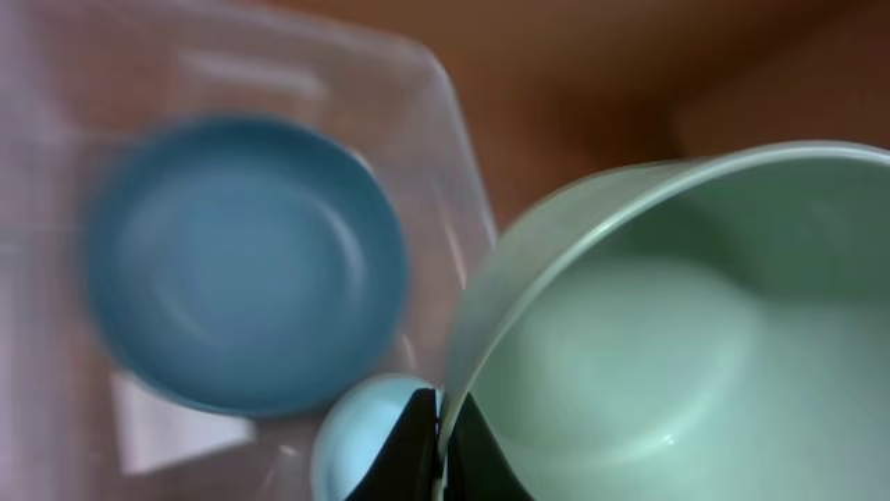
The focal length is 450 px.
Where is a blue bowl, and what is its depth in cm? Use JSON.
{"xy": [248, 256], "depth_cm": 33.0}
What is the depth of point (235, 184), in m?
0.33
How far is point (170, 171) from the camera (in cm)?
30.2
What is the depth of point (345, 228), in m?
0.36
